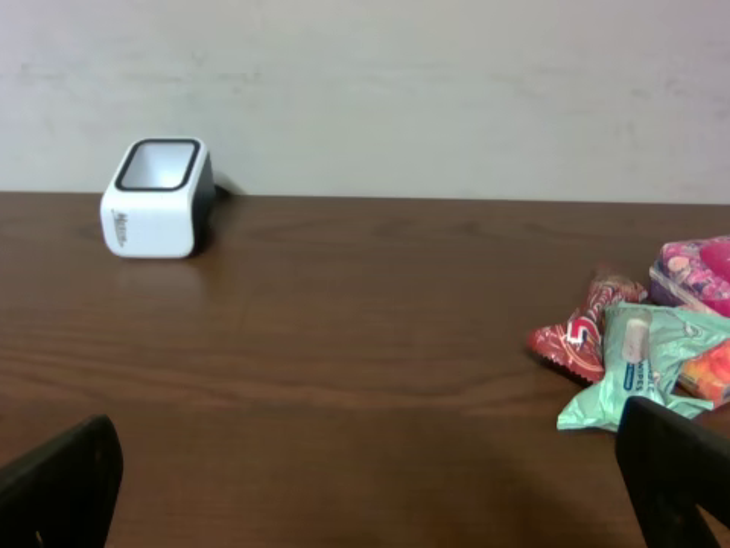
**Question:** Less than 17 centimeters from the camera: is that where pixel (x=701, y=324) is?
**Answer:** Nope

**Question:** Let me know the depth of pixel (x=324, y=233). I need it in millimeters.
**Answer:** 531 millimeters

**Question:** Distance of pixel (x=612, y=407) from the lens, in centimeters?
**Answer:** 28.8 centimeters

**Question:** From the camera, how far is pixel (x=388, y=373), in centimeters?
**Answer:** 34.8 centimeters

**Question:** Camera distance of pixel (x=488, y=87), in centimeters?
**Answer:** 54.4 centimeters

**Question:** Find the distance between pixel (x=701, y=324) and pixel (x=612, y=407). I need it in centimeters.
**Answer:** 10.0 centimeters

